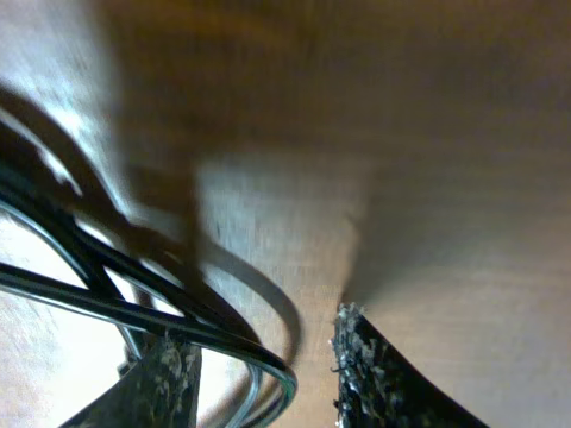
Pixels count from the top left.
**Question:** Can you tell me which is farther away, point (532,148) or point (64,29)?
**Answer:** Point (532,148).

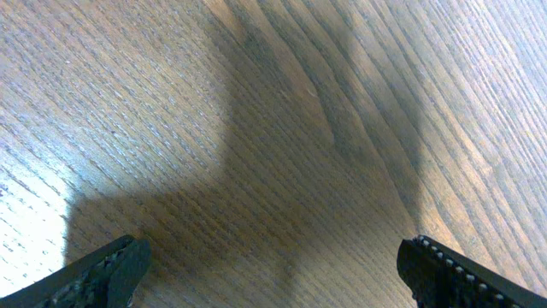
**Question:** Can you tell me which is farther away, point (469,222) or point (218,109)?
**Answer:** Point (469,222).

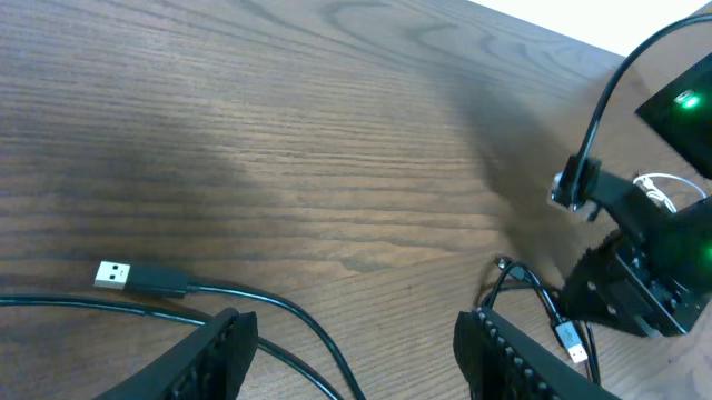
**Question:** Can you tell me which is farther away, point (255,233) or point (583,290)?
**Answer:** Point (583,290).

